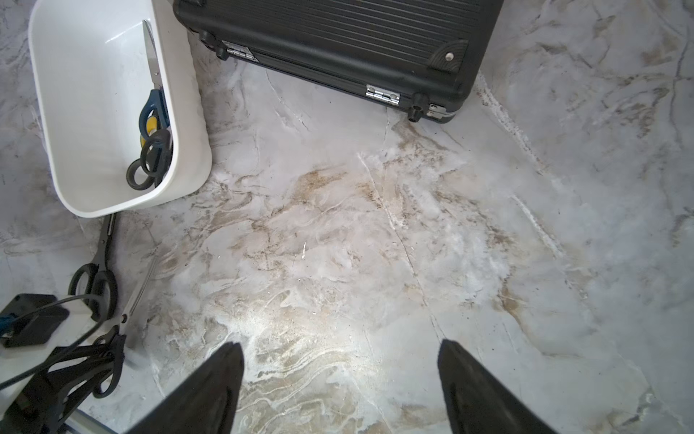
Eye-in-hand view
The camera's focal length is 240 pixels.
### how far till the fingertips are even with the white storage box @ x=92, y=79
27.8 cm

### Robot, is the black latched case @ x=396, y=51 under 15 cm from your finger tips? (Y/N)
N

### how much left or right till im lined up with the white storage box
left by 31.6 cm

